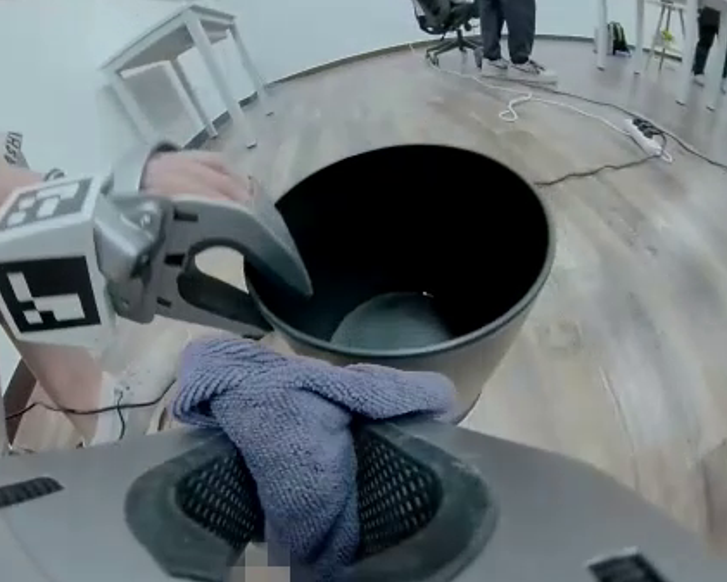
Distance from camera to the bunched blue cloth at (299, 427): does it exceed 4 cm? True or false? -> true
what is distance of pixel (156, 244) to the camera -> 11.5 cm
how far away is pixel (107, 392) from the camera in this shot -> 25.7 cm
